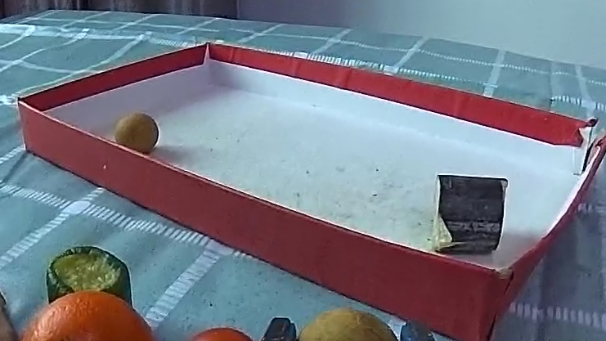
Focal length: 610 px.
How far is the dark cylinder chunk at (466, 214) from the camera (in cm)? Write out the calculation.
Actual size ≈ 3.0 cm
Edges: (438, 212), (503, 218)
Apparent size = sqrt((503 - 438)^2 + (218 - 212)^2) = 65 px
Distance = focal length * actual size / apparent size = 610 * 3.0 / 65 = 28.2 cm
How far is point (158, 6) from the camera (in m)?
1.337
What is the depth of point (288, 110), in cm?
44.0
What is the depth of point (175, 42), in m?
0.612
